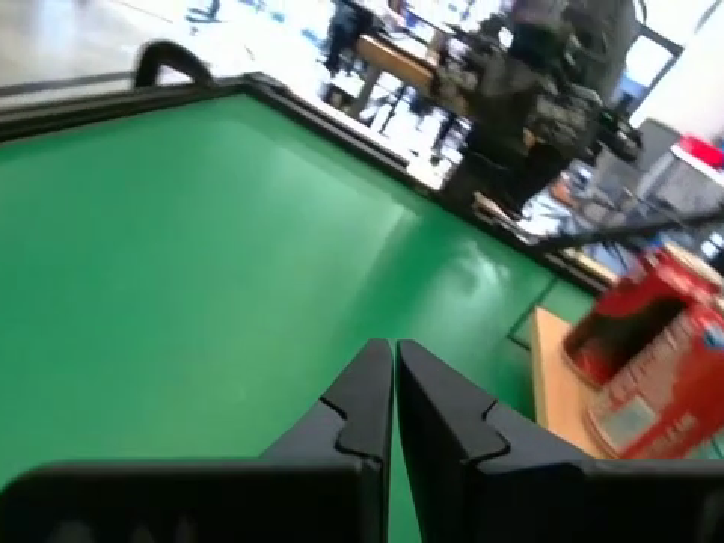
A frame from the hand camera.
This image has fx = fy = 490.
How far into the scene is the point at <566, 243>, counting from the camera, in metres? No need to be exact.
Depth: 0.74 metres.

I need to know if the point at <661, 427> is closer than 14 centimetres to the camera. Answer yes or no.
no

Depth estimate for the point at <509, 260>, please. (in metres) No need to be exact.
About 0.70 metres.

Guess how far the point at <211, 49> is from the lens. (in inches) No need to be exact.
Roughly 141 inches.

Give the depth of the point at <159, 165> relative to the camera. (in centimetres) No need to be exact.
Maybe 45 centimetres.

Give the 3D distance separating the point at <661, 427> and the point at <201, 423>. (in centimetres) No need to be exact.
I get 28 centimetres.

